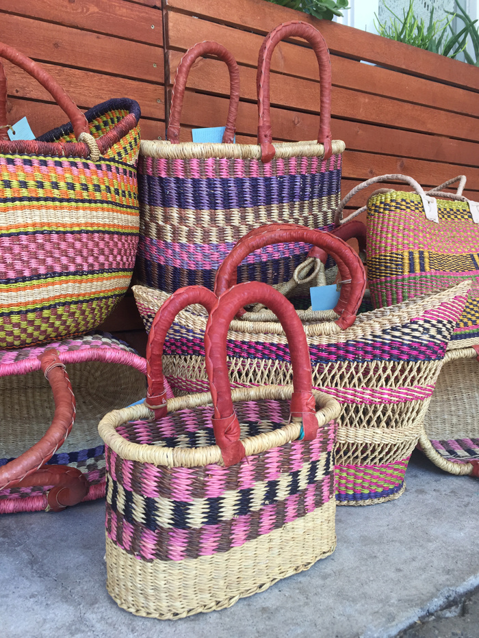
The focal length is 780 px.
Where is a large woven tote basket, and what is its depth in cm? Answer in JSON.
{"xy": [216, 476], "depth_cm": 78.6}
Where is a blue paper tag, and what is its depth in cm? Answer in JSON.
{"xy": [209, 135], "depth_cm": 121.6}
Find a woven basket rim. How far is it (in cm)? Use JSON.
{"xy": [209, 450], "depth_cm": 77.4}
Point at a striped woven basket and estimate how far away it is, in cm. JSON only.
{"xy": [341, 365], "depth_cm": 98.2}
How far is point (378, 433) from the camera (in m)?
1.006
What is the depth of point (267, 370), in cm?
101.3
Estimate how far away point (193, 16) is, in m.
1.383
